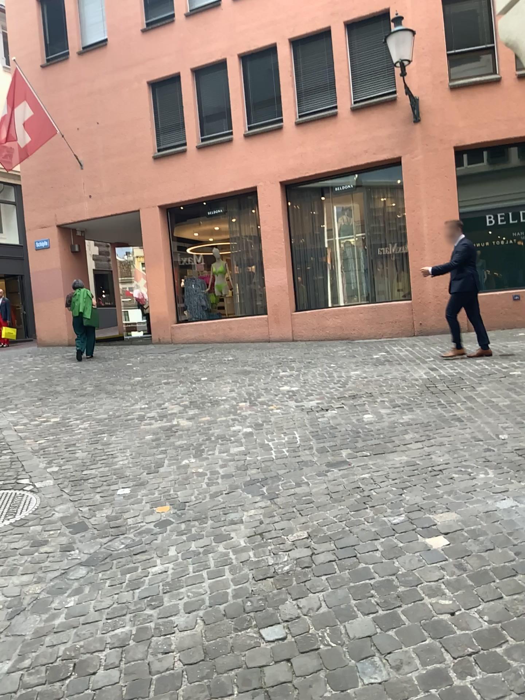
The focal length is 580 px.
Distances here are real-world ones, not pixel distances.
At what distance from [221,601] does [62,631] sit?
66 cm

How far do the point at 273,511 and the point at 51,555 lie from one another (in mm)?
1200

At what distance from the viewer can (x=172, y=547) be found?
2980 millimetres

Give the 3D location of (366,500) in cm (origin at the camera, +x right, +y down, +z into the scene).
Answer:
(58, 87, 319)

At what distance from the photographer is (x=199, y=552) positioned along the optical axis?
9.41 ft

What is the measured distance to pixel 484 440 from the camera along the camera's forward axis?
4023 mm

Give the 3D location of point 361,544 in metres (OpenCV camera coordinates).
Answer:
(0.46, 0.93, 2.68)

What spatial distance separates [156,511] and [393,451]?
5.49ft

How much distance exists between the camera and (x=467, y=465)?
11.6 feet

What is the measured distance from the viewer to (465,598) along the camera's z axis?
85.4 inches

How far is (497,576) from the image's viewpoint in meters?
2.26

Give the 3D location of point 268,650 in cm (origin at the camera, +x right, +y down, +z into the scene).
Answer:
(2, 109, 206)

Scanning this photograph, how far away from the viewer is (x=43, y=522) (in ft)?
11.5

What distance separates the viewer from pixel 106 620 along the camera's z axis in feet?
7.91

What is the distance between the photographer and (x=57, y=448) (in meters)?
4.99

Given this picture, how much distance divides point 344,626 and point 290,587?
35 centimetres
